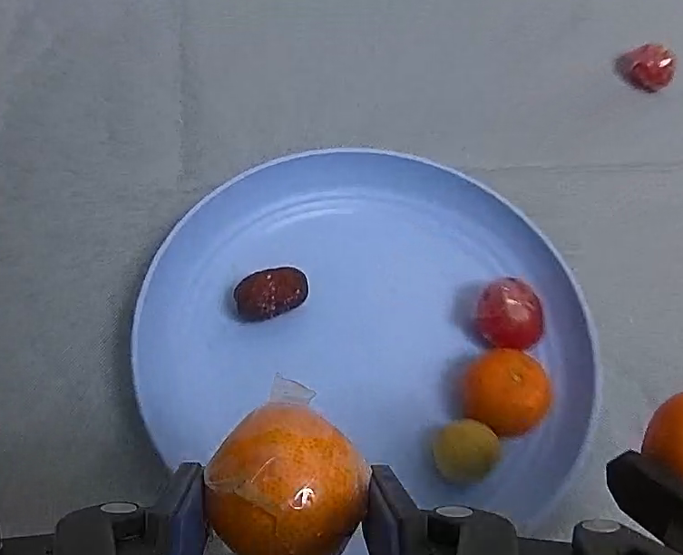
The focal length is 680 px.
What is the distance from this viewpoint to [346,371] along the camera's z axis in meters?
0.29

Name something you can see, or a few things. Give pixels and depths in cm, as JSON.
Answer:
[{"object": "small green fruit", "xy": [463, 452], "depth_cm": 25.8}, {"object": "blue plate", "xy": [363, 219], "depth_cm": 32.0}, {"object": "red wrapped fruit", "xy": [508, 312], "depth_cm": 28.4}]

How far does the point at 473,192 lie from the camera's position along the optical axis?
1.043 feet

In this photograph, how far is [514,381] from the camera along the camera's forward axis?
0.875 feet

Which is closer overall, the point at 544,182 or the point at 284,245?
the point at 284,245

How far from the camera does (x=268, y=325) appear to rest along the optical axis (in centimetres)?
29.2

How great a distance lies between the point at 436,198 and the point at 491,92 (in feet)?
0.35

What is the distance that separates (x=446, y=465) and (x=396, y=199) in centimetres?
13.0

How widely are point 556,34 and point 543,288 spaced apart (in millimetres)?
218

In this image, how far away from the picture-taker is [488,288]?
11.59 inches

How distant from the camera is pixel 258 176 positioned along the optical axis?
1.010 ft

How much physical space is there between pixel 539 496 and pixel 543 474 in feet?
0.04

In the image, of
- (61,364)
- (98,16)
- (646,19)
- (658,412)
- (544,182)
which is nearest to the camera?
(658,412)

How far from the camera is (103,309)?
293 millimetres

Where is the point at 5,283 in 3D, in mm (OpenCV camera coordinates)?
(-160, 1, 295)

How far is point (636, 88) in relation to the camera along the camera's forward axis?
0.41m

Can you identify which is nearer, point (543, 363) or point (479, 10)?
point (543, 363)

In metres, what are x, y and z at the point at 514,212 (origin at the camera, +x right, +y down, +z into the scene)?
(0.082, -0.031, 0.312)
